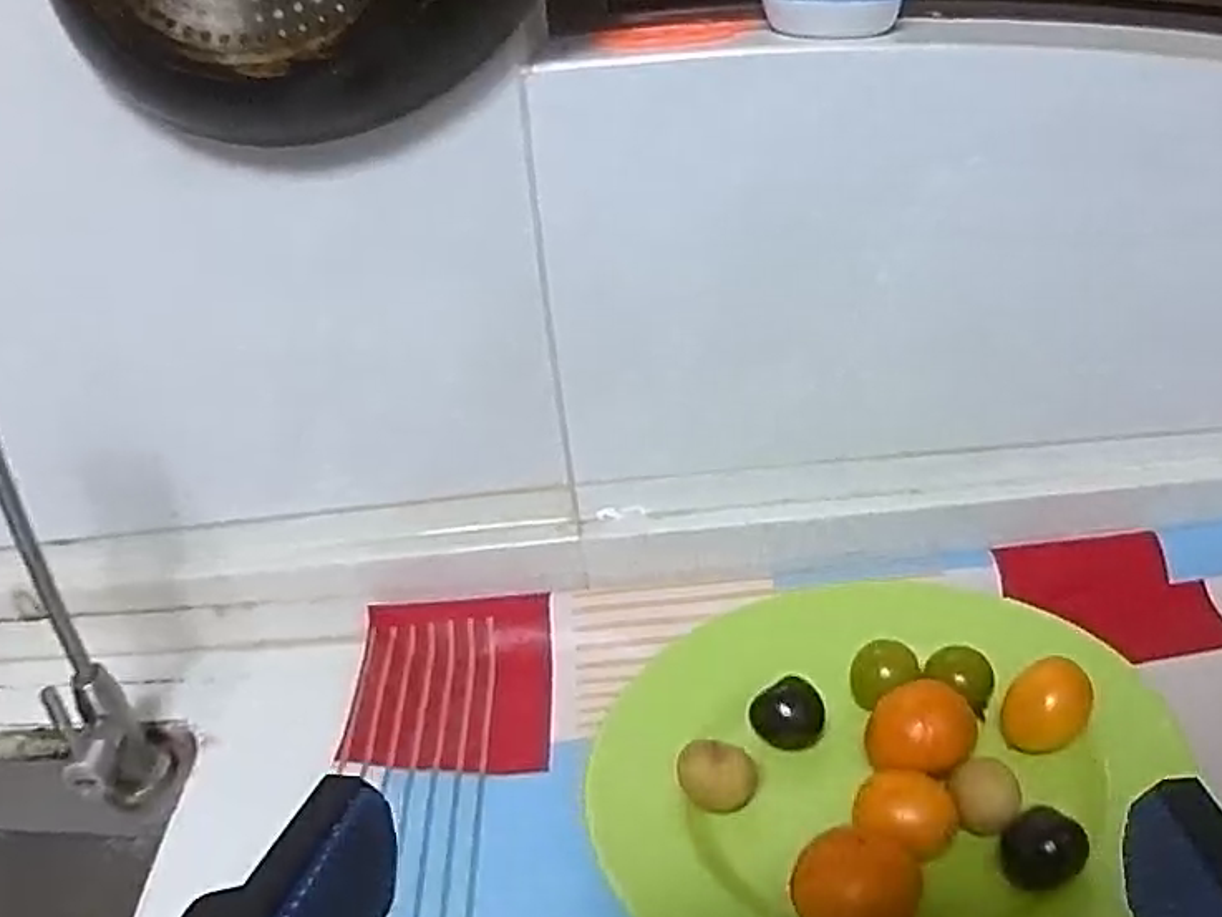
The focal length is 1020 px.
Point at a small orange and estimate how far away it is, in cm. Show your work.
Position in the image: (922, 730)
Endpoints: (870, 718), (975, 731)
Size in the image = √((975 - 870)² + (731 - 718)²) = 106 px
Physical size ≈ 3.8 cm
Depth = focal length × physical size / size in the image = 1020 × 3.8 / 106 = 36.6 cm
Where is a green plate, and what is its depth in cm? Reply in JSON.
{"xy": [702, 879], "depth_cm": 32.0}
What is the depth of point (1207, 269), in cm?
42.9
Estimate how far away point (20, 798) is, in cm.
37.7
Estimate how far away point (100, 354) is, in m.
0.387
